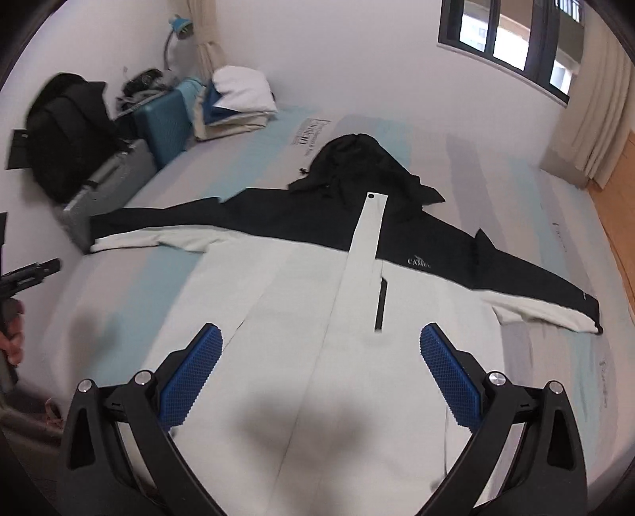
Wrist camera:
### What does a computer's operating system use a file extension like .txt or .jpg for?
To identify the file's type

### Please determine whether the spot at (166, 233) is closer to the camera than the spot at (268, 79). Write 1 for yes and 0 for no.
1

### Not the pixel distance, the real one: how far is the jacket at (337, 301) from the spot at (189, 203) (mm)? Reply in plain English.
The spot at (189, 203) lies at a distance from the jacket at (337, 301) of about 474 mm.

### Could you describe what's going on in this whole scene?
A black and white hooded garment is spread out on a bed with a striped, pale covering. Two black gripper jaws with blue textured pads reach in from the bottom, and part of another device held by a hand shows at the left edge. Behind the bed are white walls, a dark-framed window with curtains, and some bags and folded fabric in the corner.

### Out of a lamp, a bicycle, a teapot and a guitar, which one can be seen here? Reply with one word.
Lamp

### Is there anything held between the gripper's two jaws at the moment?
No, the jaws are open and don't appear to be gripping anything.

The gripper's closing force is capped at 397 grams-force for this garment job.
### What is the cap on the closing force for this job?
397 grams-force

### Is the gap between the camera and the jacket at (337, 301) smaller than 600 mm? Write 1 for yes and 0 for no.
1

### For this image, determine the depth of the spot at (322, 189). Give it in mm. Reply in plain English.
The camera sees the spot at (322, 189) at a depth of 609 mm.

